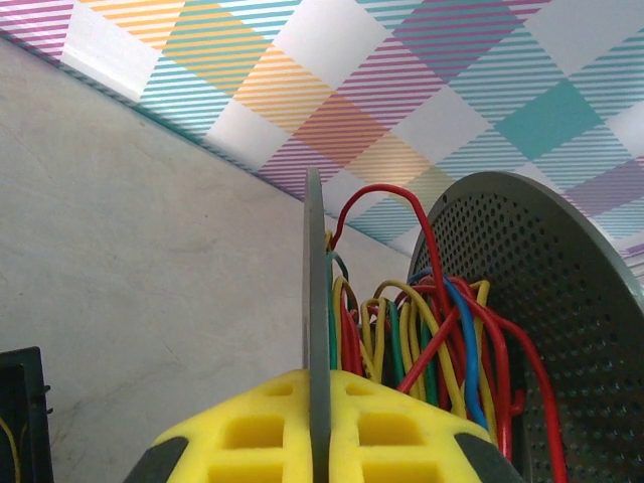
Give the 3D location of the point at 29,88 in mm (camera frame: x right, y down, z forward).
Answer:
(-296, -160, 404)

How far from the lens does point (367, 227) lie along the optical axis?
66.0 centimetres

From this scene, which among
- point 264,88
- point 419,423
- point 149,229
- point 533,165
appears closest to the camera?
point 419,423

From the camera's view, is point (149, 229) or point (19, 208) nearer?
point (19, 208)

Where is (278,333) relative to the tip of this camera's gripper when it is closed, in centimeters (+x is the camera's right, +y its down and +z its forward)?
(-4.6, 7.3, 37.8)

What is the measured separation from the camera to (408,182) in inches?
22.36

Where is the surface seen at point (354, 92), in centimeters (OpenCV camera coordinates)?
(4.4, -17.3, 45.2)

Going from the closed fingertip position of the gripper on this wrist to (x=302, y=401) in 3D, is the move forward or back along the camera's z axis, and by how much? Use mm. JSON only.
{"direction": "back", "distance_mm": 19}

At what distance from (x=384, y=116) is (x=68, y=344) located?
1.329 feet

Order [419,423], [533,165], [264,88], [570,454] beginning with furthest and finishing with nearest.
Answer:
[533,165] → [264,88] → [570,454] → [419,423]

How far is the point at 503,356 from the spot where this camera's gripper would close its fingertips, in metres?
0.069

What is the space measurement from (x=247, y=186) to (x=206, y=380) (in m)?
0.256

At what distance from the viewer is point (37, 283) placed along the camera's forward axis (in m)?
0.339

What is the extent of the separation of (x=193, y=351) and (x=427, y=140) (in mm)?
373

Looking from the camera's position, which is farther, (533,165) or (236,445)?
(533,165)

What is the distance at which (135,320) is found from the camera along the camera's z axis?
0.377 meters

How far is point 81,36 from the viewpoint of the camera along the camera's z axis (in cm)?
41.8

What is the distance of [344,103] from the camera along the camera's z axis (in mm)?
465

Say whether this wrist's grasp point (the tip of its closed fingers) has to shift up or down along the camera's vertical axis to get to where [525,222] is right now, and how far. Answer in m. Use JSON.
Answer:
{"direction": "up", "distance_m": 0.042}

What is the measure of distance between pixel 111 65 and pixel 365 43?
0.941 ft

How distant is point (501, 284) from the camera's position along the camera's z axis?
141 mm

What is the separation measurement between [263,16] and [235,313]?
0.312m

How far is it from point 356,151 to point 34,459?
44.4 centimetres

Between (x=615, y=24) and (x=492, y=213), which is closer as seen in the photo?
(x=492, y=213)

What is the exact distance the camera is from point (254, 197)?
0.535 m

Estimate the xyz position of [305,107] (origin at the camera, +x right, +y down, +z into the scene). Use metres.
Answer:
(-0.013, -0.163, 0.474)

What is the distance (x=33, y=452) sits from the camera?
236mm
